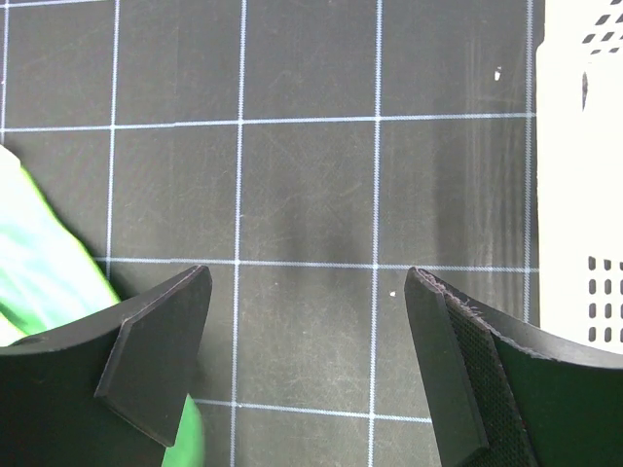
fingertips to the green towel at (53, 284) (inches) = 10.5
